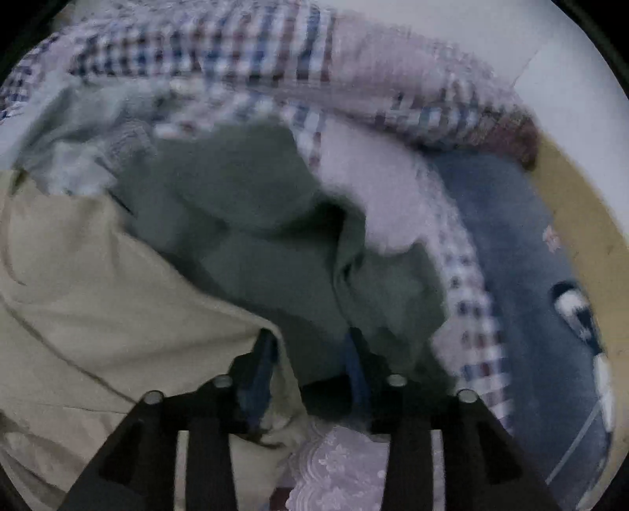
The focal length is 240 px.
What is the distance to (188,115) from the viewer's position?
270mm

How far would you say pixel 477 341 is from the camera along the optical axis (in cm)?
29.9

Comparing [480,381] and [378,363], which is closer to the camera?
[378,363]

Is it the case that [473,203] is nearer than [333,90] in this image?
No

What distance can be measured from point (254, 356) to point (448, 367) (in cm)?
27.4

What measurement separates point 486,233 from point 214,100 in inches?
23.67

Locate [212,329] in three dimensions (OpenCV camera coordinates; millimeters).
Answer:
(-59, 34, 133)

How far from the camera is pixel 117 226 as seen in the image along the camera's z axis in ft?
0.431

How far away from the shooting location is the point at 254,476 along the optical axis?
4.75 inches

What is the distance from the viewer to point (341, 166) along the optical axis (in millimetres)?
360

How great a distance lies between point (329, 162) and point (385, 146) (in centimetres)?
23.0

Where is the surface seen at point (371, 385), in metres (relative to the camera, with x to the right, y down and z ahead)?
(0.020, 0.038, 0.073)

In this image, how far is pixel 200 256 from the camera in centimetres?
14.6

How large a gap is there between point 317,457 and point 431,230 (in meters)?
0.381

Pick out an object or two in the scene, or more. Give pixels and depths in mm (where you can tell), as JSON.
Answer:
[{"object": "rumpled grey-green garment", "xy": [256, 235], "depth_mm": 154}, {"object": "dark blue cloth", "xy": [511, 256], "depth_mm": 356}, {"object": "beige garment", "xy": [98, 295]}]

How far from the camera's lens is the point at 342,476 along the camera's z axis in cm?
15.2

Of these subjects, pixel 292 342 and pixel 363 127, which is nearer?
pixel 292 342

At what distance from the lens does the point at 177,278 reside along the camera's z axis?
135 millimetres
